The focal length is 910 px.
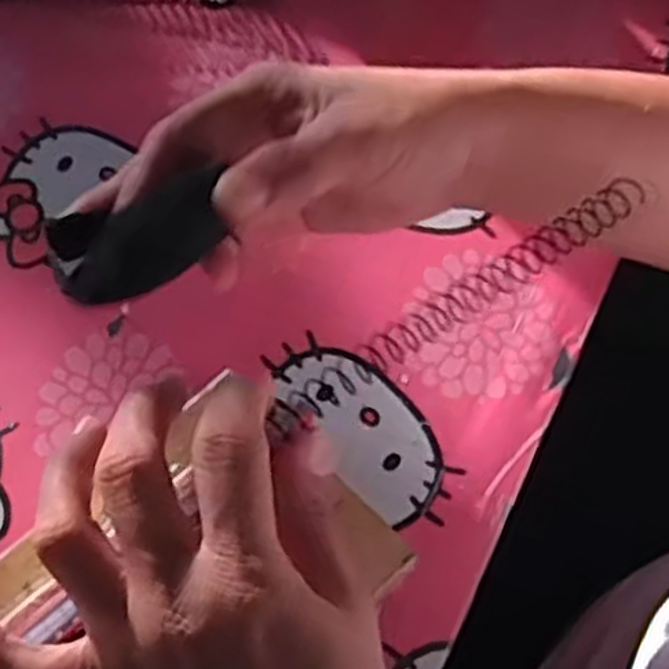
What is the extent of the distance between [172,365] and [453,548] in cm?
13.4

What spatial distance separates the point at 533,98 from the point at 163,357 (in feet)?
0.544

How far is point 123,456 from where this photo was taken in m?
0.225

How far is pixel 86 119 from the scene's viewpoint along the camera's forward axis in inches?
16.54

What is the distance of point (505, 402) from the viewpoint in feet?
1.264

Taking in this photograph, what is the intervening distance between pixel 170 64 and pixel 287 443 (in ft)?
0.789

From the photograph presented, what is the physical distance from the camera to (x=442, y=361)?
0.390 metres

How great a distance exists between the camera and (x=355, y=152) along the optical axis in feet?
0.953

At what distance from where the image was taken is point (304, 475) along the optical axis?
265mm

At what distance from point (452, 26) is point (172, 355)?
21.2cm

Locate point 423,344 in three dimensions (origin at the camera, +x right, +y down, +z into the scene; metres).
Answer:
(0.035, 0.006, 0.393)

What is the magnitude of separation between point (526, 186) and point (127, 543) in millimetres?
196

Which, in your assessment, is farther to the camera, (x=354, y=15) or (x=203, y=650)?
(x=354, y=15)

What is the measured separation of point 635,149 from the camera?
1.110 feet

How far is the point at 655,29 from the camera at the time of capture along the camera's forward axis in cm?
47.7

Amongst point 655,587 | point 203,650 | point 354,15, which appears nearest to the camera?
point 203,650

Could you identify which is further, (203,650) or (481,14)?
(481,14)

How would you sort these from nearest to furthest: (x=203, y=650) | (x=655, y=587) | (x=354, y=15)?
(x=203, y=650) → (x=655, y=587) → (x=354, y=15)

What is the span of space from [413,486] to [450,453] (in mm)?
21

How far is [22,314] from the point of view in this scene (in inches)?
14.76

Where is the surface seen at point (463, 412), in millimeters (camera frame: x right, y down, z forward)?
(50, 33, 381)

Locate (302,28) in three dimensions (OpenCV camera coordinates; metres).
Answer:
(-0.019, -0.140, 0.455)
